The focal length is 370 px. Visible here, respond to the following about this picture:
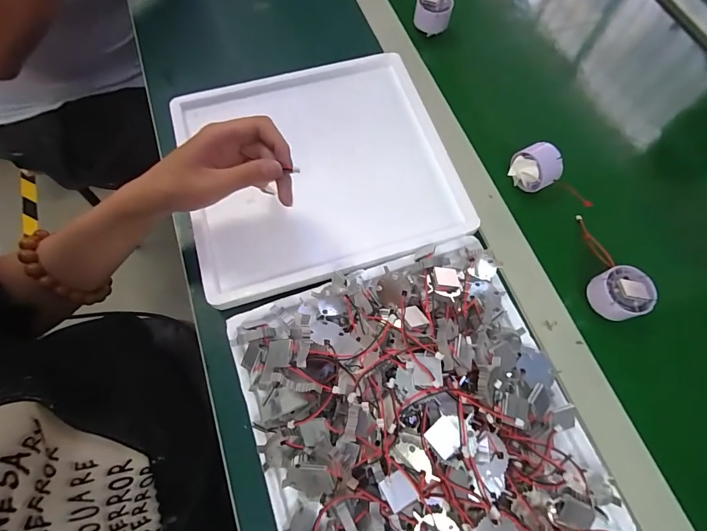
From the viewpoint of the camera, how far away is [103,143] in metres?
0.645

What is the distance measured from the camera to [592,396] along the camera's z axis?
1.102ft

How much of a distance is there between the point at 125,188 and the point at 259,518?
11.29 inches

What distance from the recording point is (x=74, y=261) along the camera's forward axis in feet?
1.062

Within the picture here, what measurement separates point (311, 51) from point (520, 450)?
0.560 metres

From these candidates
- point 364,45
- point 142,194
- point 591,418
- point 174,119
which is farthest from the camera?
point 364,45

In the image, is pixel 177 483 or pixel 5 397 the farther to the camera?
pixel 177 483

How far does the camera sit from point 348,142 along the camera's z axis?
0.429 metres

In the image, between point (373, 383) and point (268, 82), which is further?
point (268, 82)

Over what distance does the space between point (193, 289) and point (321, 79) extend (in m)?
0.285

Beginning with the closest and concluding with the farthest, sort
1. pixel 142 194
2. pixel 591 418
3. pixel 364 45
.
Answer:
pixel 142 194
pixel 591 418
pixel 364 45

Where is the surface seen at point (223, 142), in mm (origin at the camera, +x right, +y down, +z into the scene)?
(-97, -92, 276)

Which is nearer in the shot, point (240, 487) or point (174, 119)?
point (240, 487)

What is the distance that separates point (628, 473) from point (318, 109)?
473 millimetres

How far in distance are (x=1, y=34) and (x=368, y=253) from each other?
1.741 feet

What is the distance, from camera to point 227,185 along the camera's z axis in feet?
0.938

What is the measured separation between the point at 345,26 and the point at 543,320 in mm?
472

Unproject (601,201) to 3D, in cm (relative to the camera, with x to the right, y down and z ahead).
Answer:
(79.7, -20.7, 118.3)

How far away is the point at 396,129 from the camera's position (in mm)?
424

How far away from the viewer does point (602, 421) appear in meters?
0.330

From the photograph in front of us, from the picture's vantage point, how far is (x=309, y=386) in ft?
0.905

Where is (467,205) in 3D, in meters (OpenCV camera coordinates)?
(0.119, -0.062, 0.384)

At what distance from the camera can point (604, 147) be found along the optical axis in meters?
1.418
